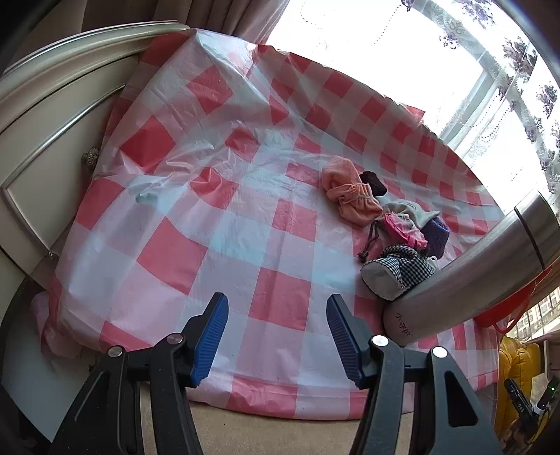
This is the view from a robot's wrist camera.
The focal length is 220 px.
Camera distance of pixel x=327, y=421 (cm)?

~14.2 centimeters

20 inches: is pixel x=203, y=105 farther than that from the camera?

No

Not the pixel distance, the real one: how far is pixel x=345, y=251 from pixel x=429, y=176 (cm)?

~46.3 centimeters

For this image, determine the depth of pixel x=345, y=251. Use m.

~0.268 meters

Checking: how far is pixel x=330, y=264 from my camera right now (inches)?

~9.7 inches

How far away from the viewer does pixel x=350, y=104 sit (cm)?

~42.9 centimeters

